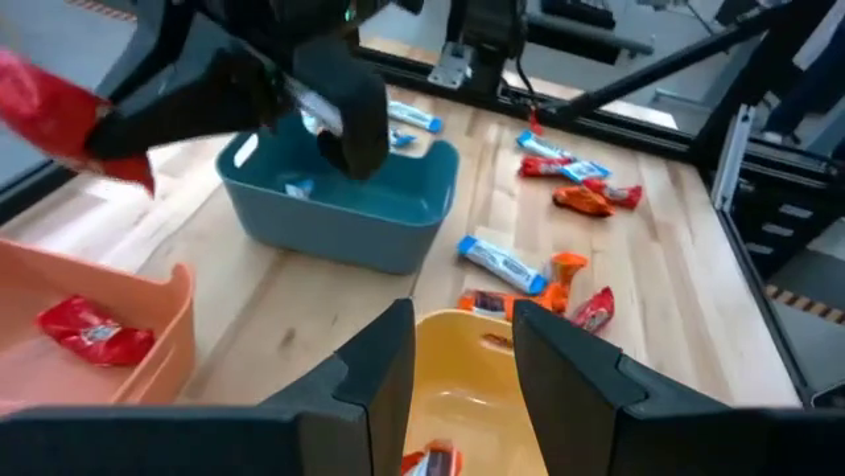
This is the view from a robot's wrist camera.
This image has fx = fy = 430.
Check the distance from my fingertips to the orange basket seen at column 48, row 377. Report lengths in inches.
13 inches
In this image, how far are the gripper's fingertips from the teal-blue basket seen at column 365, row 224, in inches?
10 inches
